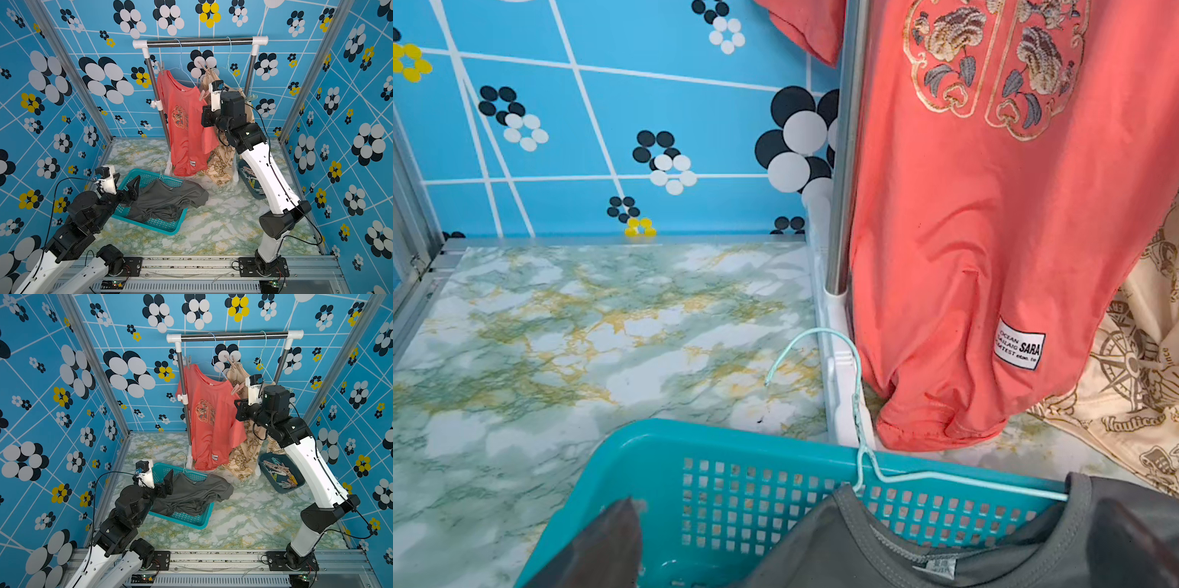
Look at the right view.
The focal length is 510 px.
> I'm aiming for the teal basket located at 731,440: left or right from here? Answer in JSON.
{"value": "left"}
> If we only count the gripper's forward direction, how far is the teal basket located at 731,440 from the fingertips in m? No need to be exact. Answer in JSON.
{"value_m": 0.18}
